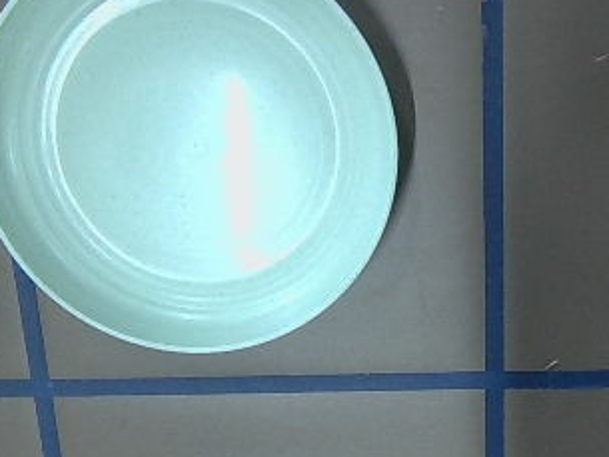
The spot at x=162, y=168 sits 472 millimetres from the camera.
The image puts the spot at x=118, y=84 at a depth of 464 millimetres.
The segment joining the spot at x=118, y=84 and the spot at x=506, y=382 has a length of 242 millimetres.
